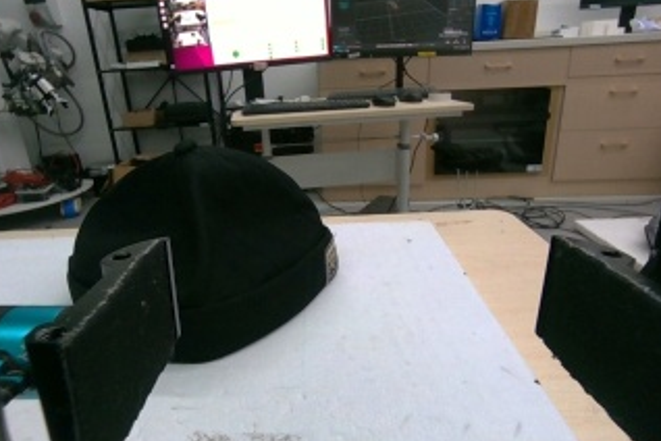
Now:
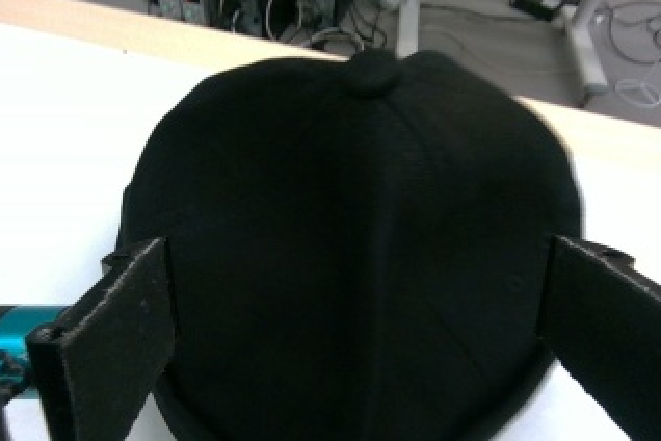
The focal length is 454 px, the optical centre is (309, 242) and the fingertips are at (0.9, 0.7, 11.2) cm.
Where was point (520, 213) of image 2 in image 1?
[273, 200]
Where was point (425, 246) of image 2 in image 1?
[226, 209]
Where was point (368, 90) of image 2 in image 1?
[184, 149]
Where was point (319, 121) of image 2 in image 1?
[168, 167]
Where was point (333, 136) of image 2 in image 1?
[174, 168]
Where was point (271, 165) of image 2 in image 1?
[151, 194]
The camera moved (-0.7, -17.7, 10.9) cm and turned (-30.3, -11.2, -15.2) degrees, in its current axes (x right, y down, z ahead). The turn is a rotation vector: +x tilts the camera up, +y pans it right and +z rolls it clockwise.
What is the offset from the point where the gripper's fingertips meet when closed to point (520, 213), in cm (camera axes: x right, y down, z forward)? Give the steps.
Match in image 1: (273, 200)
Lens distortion: small
Without the rotation = (273, 200) rotated by (30.3, 11.2, 15.2) degrees = (418, -79)
Parallax in y = -79 − 213 = -292 px
Pixels from centre = -79 − 242 = -321 px
Depth = (focal length × move down − pixels from centre × move ahead) / parallax = (454 × (-17.7) − (-321) × 10.9) / (-292) = (-8035.8 − (-3498.9)) / (-292) = -4536.9 / (-292) = 15.5 cm
Right of the camera = (x − centre x) × depth / focal length = (520 − 309) × 15.5 / 454 = 7.2 cm
Down from the camera = (y − centre y) × depth / focal length = (213 − 242) × 15.5 / 454 = -1.0 cm
From the fingertips = (right, down, depth) − fingertips = (7.2, -1.0, 15.5) − (0.9, 0.7, 11.2) = (6.3, -1.7, 4.3) cm
Between the fingers? no
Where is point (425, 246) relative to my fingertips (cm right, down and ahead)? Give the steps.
Match in image 1: (226, 209)
Lens distortion: small
Without the rotation = (226, 209) rotated by (30.3, 11.2, 15.2) degrees = (359, -78)
Parallax in y = -78 − 246 = -324 px
Pixels from centre = -78 − 242 = -320 px
Depth = (focal length × move down − pixels from centre × move ahead) / parallax = (454 × (-17.7) − (-320) × 10.9) / (-324) = (-8035.8 − (-3488)) / (-324) = -4547.8 / (-324) = 14.0 cm
Right of the camera = (x − centre x) × depth / focal length = (425 − 309) × 14.0 / 454 = 3.6 cm
Down from the camera = (y − centre y) × depth / focal length = (246 − 242) × 14.0 / 454 = 0.1 cm
From the fingertips = (right, down, depth) − fingertips = (3.6, 0.1, 14.0) − (0.9, 0.7, 11.2) = (2.7, -0.6, 2.8) cm
Between the fingers? no
